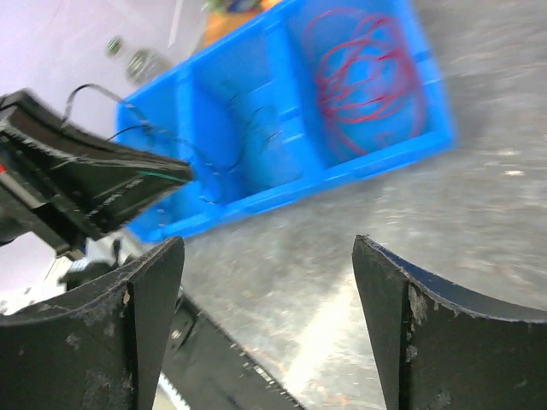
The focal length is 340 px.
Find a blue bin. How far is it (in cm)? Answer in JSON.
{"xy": [234, 111], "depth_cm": 57.0}
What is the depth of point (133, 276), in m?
0.10
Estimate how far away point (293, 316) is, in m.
0.43
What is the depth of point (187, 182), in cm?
26.2
